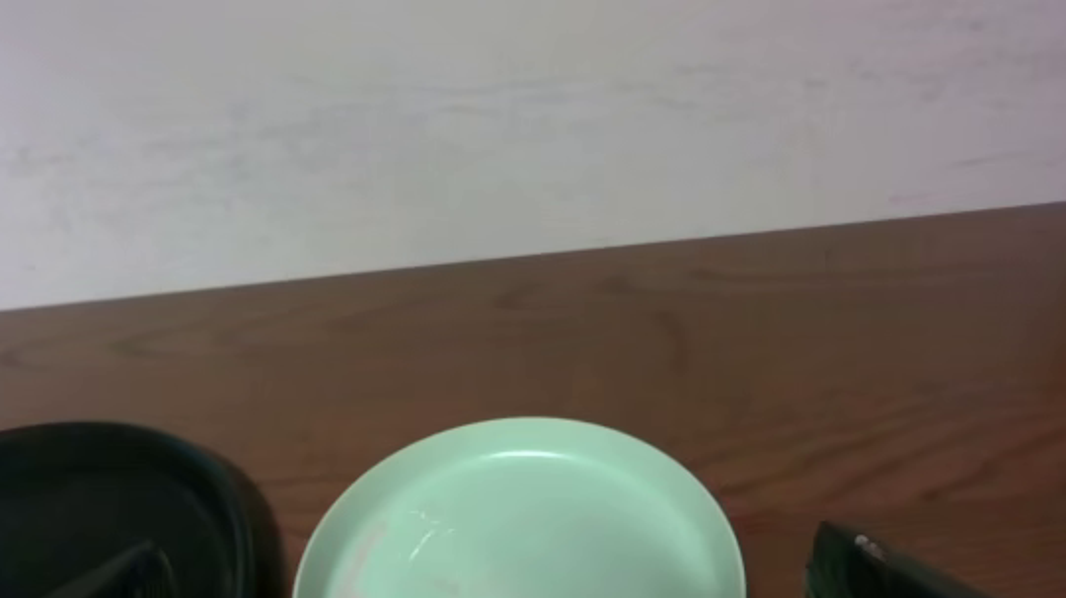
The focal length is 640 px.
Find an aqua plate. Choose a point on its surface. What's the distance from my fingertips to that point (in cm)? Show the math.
Where the fingertips would meet: at (470, 587), depth ≈ 9.5 cm
Aqua plate: at (520, 583), depth ≈ 28.6 cm
Ahead = object depth − fingertip depth = 28.6 − 9.5 = 19.1 cm
Right of the fingertips ≈ 2.2 cm
Down from the fingertips ≈ 6.8 cm
Straight-line distance = √(ahead² + right² + down²) = √(19.1² + 2.2² + 6.8²) = 20.4 cm
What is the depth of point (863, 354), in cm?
42.0
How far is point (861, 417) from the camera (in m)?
0.366
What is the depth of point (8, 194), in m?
0.596
